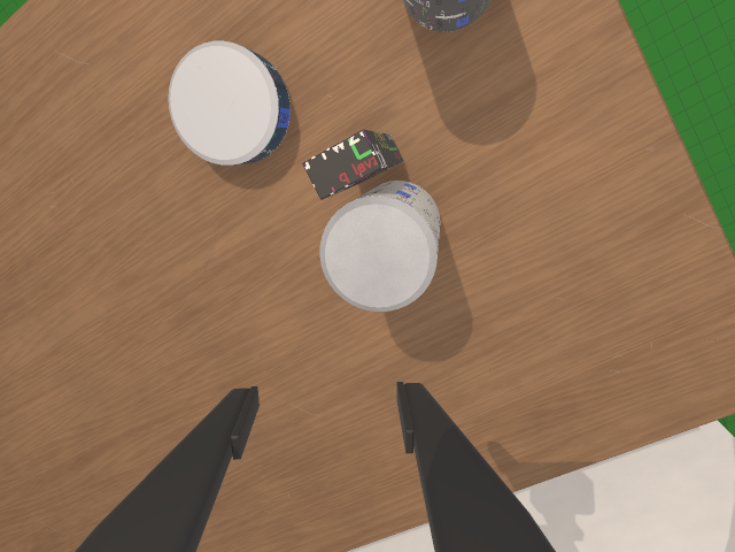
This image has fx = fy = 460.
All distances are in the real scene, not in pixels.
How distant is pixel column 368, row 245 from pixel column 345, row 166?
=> Around 44 millimeters
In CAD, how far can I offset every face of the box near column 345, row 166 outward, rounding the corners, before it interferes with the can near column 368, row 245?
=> Around 8 millimeters
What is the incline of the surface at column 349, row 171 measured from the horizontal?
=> Around 0 deg
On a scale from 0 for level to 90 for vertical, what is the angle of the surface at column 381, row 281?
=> Around 0 deg
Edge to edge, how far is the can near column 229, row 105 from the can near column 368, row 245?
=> Around 78 millimeters
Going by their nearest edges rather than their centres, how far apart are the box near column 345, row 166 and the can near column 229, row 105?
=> Around 53 millimeters
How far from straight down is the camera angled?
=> Around 18 deg
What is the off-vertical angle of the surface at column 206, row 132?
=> Around 90 deg
